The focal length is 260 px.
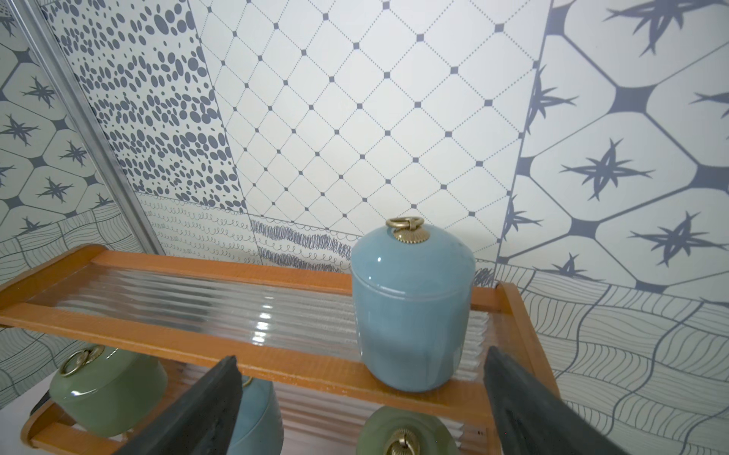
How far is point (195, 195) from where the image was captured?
20.34 inches

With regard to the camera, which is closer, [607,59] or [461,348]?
[461,348]

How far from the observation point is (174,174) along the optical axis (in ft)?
1.690

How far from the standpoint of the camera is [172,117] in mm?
444

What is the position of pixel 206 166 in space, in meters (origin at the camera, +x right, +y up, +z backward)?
(-0.279, 0.094, -0.462)

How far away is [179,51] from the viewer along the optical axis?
14.83 inches

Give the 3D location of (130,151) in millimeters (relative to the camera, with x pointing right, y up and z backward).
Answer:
(-493, 142, -546)

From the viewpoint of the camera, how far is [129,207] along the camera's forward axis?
617 mm

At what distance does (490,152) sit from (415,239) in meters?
0.172

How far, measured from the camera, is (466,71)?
0.242 meters

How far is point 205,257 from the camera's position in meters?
0.613

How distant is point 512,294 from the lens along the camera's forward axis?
0.204 m

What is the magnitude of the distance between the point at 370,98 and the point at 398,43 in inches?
2.24

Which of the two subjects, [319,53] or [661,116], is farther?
[319,53]

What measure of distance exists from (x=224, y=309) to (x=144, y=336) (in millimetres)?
60

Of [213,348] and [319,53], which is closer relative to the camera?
[213,348]

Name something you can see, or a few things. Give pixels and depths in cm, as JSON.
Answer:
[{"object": "top blue canister", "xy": [410, 307], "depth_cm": 13.0}]

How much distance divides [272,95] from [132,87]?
319 millimetres
